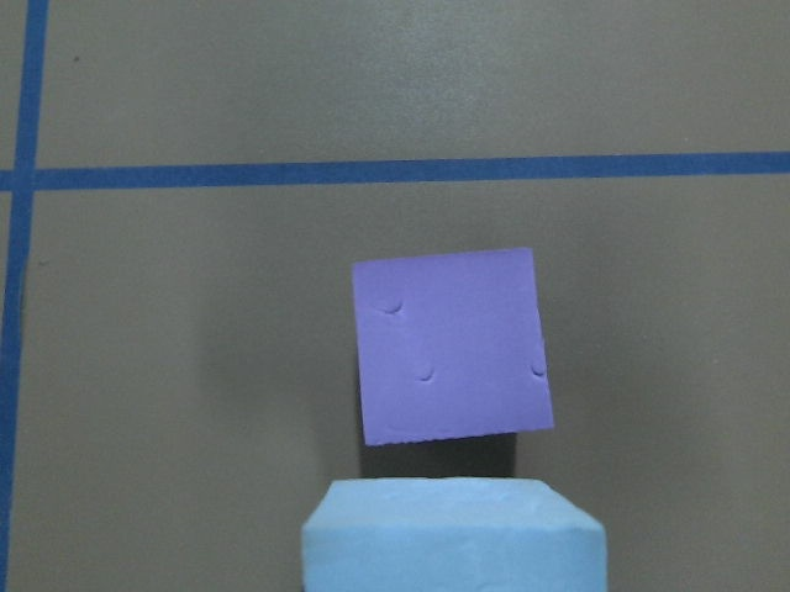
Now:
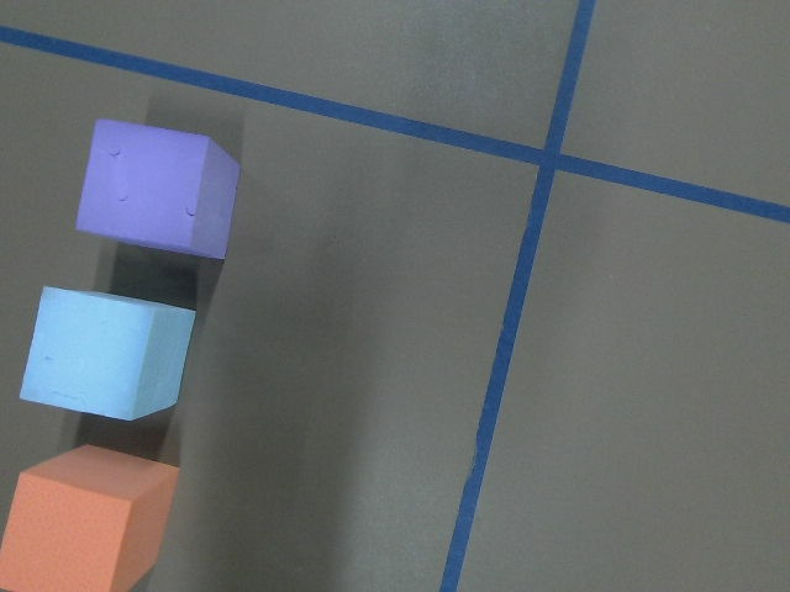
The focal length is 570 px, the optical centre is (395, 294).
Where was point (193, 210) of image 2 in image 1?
[541, 366]
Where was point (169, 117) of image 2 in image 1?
[382, 233]
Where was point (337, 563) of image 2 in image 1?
out of view
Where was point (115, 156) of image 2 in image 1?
[396, 313]
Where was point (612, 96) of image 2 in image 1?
out of view
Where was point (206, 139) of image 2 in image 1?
[528, 253]
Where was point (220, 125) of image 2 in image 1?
[455, 226]
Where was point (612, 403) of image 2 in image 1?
out of view
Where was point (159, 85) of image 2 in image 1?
[357, 193]
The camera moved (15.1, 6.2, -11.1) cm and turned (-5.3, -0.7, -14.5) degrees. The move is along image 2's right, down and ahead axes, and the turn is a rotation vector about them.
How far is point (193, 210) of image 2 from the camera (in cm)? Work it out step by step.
Same point in image 1: (541, 366)
Lens distortion: small
With the camera's turn undone = (541, 366) rotated by (5.3, 0.7, 14.5) degrees = (531, 348)
Parallax in x = 531 - 193 = 338 px
Pixels from centre = 531 - 395 = 136 px
Depth = (focal length · move right - pixels from centre · move ahead) / parallax = (570 · 15.1 - 136 · (-11.1)) / 338 = (8607 - (-1509.6)) / 338 = 10116.6 / 338 = 29.9 cm
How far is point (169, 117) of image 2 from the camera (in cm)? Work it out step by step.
Same point in image 1: (382, 233)
Lens distortion: small
With the camera's turn undone = (382, 233) rotated by (5.3, 0.7, 14.5) degrees = (411, 179)
Parallax in x = 411 - 169 = 242 px
Pixels from centre = 411 - 395 = 16 px
Depth = (focal length · move right - pixels from centre · move ahead) / parallax = (570 · 15.1 - 16 · (-11.1)) / 242 = (8607 - (-177.6)) / 242 = 8784.6 / 242 = 36.3 cm
